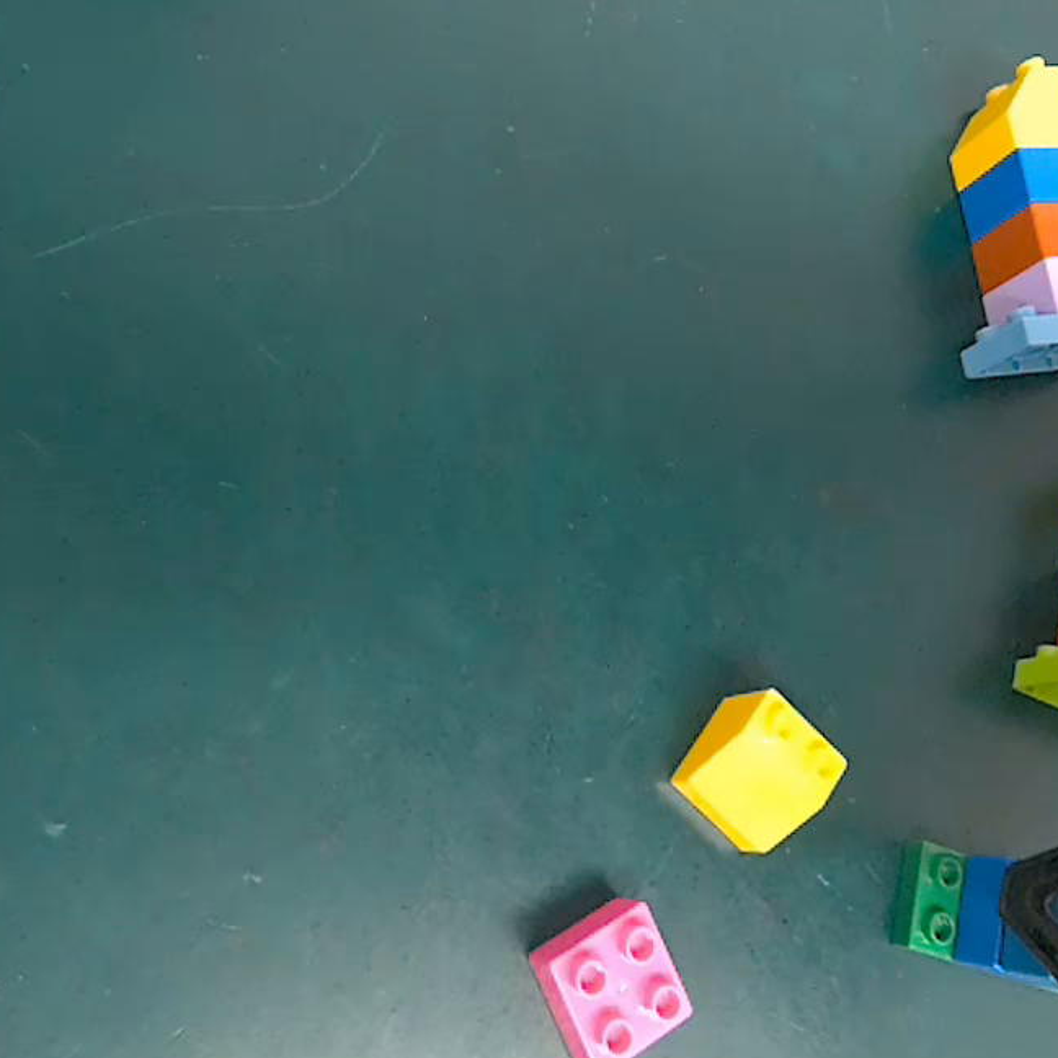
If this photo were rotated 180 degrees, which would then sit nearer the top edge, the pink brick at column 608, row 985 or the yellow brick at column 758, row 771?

the pink brick

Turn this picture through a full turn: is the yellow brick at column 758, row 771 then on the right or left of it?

right

